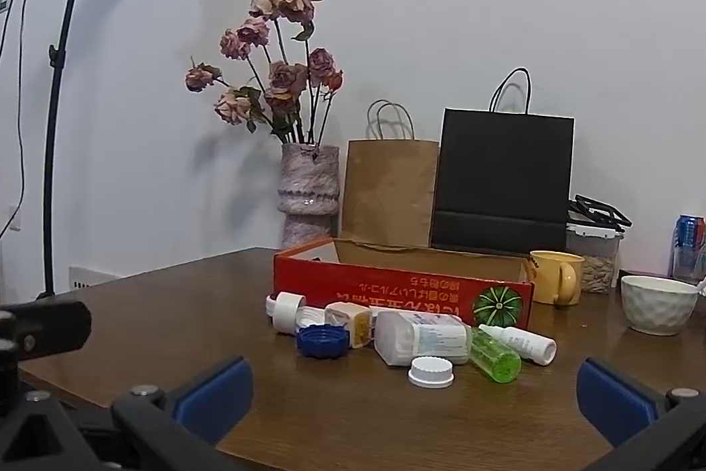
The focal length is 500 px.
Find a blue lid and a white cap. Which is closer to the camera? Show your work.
Blue lid: pixel (322, 340), depth ≈ 48.5 cm
White cap: pixel (431, 371), depth ≈ 43.8 cm
Compare the depths: 43.8 < 48.5
Answer: white cap
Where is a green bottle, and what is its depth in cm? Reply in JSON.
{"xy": [494, 358], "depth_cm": 45.6}
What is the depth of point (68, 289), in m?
1.362
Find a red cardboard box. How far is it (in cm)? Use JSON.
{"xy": [403, 289], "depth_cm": 61.3}
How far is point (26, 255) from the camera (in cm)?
140.8
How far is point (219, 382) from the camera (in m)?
0.106
